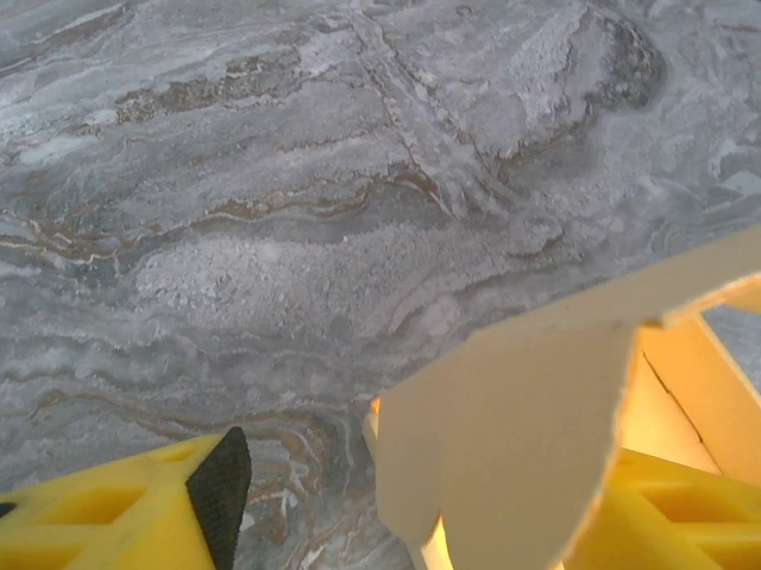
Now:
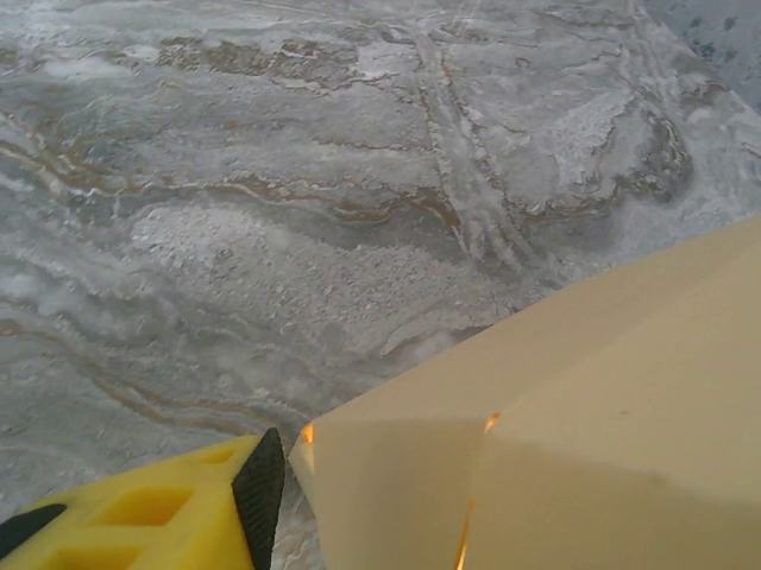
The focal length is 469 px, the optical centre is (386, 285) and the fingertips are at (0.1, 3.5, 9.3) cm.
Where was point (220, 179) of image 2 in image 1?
[202, 213]
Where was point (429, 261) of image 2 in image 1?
[416, 233]
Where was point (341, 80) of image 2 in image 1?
[290, 84]
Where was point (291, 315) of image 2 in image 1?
[298, 318]
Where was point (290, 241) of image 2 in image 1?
[280, 251]
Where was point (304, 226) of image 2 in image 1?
[290, 233]
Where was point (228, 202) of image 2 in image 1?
[215, 232]
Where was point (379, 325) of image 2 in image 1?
[382, 306]
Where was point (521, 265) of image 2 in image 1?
[507, 211]
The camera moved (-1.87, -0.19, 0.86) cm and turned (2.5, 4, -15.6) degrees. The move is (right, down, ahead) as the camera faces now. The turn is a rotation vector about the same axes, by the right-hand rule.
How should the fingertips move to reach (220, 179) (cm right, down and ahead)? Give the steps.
In image 1: (202, 213)
Lens distortion: small
With the camera's turn undone = (202, 213) rotated by (-2.5, -4, 15.6) degrees = (189, 180)
Parallax in x = 189 - 220 = -31 px
Pixels from centre = 189 - 386 = -197 px
Depth = (focal length * move right - pixels from centre * move ahead) / parallax = (469 * (-1.87) - (-197) * 0.86) / (-31) = (-877.03 - (-169.42)) / (-31) = -707.61 / (-31) = 22.8 cm
Right of the camera = (x - centre x) * depth / focal length = (220 - 386) * 22.8 / 469 = -8.1 cm
Down from the camera = (y - centre y) * depth / focal length = (179 - 285) * 22.8 / 469 = -5.2 cm
Offset = (right, down, depth) - fingertips = (-8.1, -5.2, 22.8) - (0.1, 3.5, 9.3) = (-8.2, -8.7, 13.5) cm
If I closed now, would that point be between the fingertips? no
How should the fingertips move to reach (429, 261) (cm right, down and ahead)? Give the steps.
In image 1: (416, 233)
Lens distortion: small
With the camera's turn undone = (416, 233) rotated by (-2.5, -4, 15.6) degrees = (394, 259)
Parallax in x = 394 - 429 = -35 px
Pixels from centre = 394 - 386 = 8 px
Depth = (focal length * move right - pixels from centre * move ahead) / parallax = (469 * (-1.87) - 8 * 0.86) / (-35) = (-877.03 - 6.88) / (-35) = -883.91 / (-35) = 25.3 cm
Right of the camera = (x - centre x) * depth / focal length = (429 - 386) * 25.3 / 469 = 2.3 cm
Down from the camera = (y - centre y) * depth / focal length = (261 - 285) * 25.3 / 469 = -1.3 cm
Offset = (right, down, depth) - fingertips = (2.3, -1.3, 25.3) - (0.1, 3.5, 9.3) = (2.2, -4.8, 16.0) cm
If I closed now, would that point be between the fingertips? no
